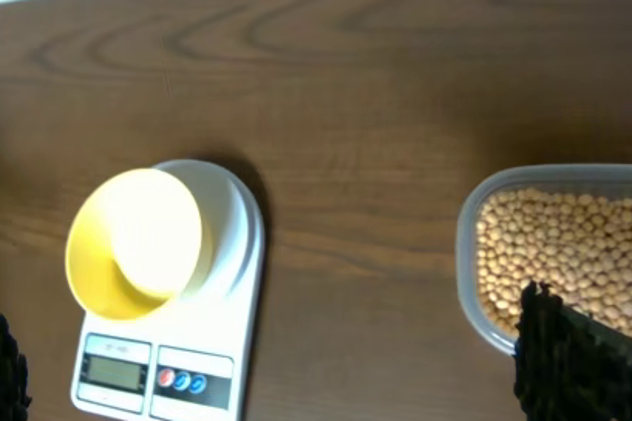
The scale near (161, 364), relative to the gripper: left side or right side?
Confirmed: left.
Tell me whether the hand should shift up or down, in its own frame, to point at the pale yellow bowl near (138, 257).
Shift down.
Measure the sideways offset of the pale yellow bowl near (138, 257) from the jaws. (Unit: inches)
It comes to 3.9 in left.
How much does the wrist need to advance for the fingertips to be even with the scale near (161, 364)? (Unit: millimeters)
Roughly 232 mm ahead of the tips.
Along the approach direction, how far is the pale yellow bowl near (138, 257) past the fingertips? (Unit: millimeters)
Estimated 284 mm.
